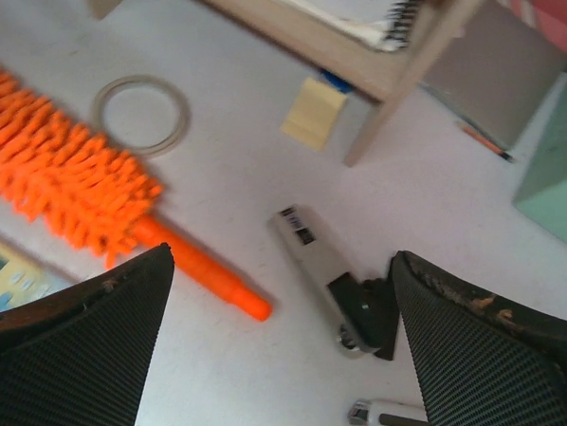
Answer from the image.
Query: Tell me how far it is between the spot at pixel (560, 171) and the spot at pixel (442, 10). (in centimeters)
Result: 23.0 centimeters.
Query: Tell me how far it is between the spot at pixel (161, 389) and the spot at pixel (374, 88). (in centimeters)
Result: 30.1 centimeters.
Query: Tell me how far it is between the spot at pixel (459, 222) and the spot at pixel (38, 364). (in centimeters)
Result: 41.9 centimeters.
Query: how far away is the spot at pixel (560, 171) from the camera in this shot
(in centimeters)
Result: 38.9 centimeters.
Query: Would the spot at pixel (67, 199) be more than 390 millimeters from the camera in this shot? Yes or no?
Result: No.
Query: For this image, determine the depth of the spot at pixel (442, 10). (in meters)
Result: 0.281 meters.
